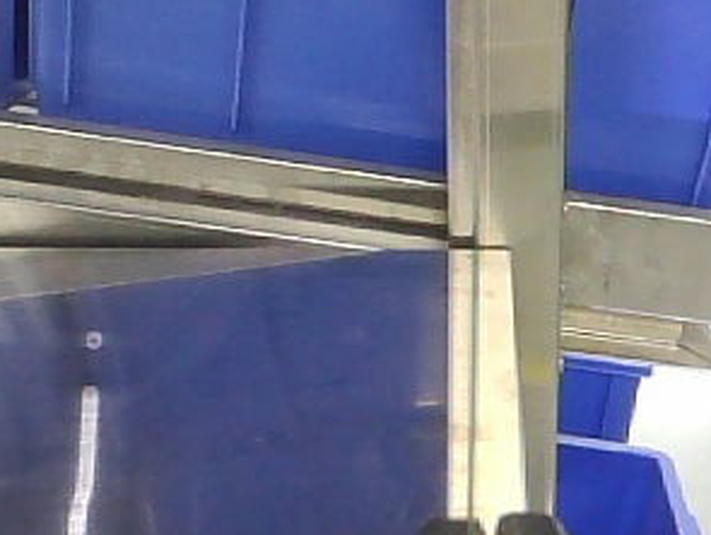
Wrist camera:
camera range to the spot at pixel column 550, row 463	69 cm
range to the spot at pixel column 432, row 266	64 cm
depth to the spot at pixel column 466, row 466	45 cm
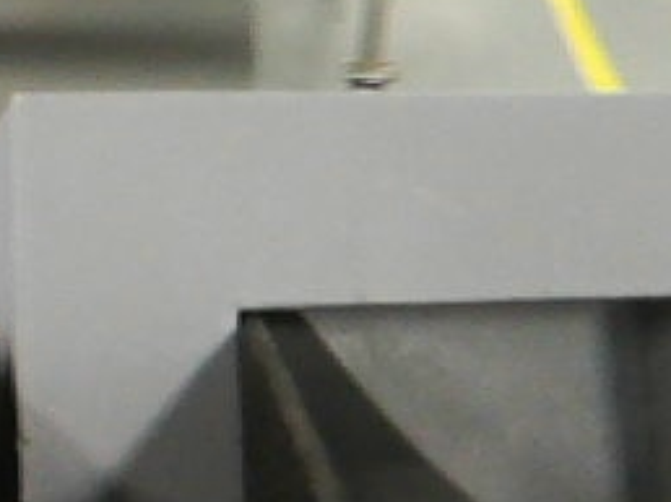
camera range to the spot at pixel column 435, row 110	13 cm
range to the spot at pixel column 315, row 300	12 cm
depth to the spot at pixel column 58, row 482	12 cm
